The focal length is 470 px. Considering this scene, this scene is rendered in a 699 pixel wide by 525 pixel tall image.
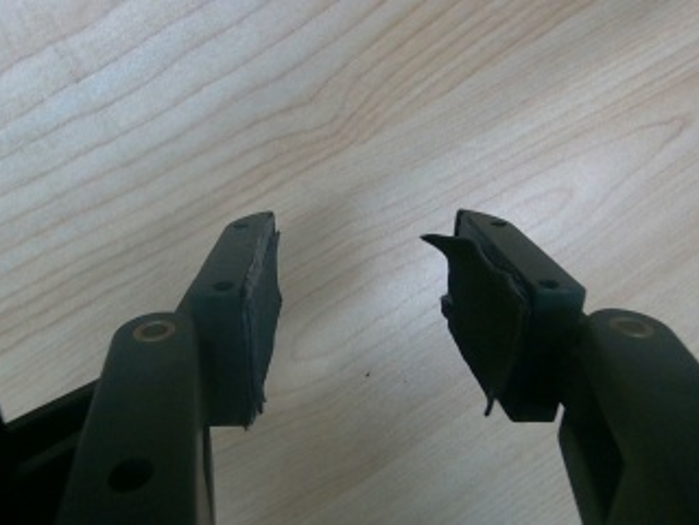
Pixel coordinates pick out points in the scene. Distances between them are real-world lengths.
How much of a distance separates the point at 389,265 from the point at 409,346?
0.087 feet

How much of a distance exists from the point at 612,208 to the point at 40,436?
16.7cm

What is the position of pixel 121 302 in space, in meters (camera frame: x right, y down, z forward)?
(-0.067, 0.012, 0.136)

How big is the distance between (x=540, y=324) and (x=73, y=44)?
0.141 meters

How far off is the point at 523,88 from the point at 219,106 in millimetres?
95

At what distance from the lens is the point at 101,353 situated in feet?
0.445

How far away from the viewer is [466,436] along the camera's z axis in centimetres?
15.6

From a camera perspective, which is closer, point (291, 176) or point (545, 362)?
point (545, 362)

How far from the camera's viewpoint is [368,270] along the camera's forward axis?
147 mm

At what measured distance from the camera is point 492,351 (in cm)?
8.8

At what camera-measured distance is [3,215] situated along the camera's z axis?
0.425ft

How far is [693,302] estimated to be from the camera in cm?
16.7

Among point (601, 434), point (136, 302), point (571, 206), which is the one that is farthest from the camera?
point (571, 206)

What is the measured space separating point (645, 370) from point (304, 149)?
0.346ft

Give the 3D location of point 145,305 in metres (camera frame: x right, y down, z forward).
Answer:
(-0.060, 0.013, 0.137)

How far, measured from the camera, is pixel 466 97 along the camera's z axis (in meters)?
0.149

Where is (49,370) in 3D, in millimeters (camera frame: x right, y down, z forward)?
(-87, 31, 133)

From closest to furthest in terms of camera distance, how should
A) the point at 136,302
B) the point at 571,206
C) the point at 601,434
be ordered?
the point at 601,434 → the point at 136,302 → the point at 571,206

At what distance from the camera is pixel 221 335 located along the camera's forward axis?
0.078m

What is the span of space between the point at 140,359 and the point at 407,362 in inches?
3.85

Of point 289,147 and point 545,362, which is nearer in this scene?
point 545,362

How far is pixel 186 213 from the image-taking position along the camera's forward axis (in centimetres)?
13.8

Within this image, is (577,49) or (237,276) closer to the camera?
(237,276)
